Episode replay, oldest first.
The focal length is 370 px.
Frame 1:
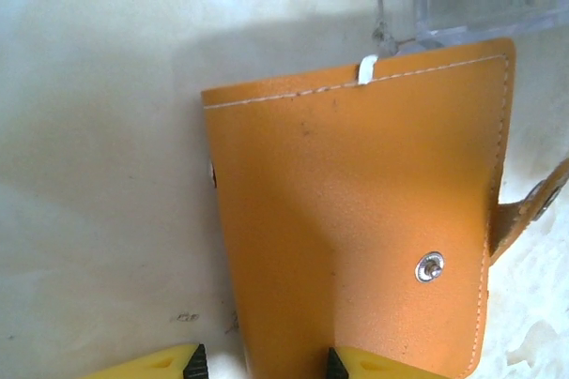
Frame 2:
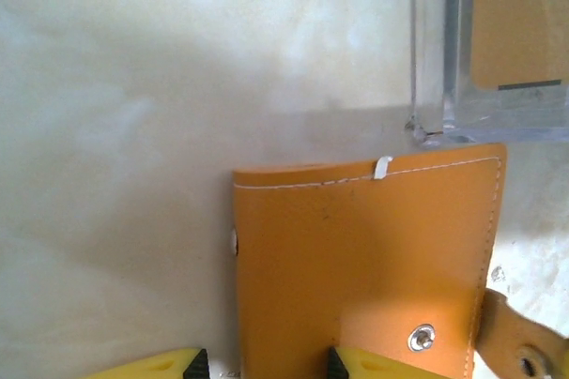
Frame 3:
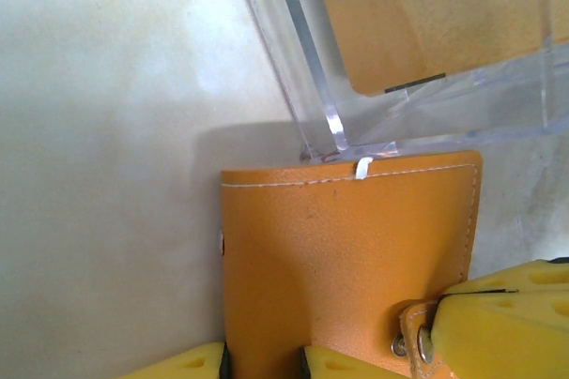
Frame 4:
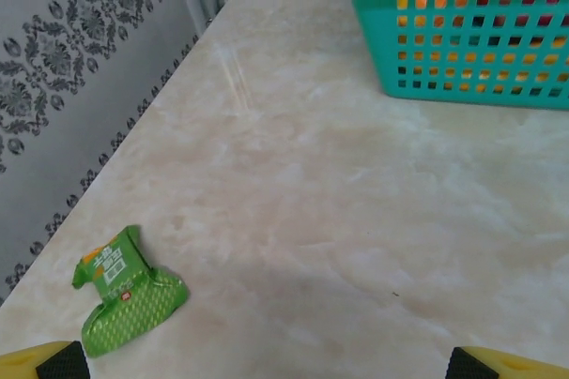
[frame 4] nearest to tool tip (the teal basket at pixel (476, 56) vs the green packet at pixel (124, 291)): the green packet
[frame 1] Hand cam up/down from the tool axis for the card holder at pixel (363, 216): up
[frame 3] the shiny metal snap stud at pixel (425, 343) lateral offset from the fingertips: right 4.4 centimeters
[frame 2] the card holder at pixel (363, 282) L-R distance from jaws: right 2.4 centimeters
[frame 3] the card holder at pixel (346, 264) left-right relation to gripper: right
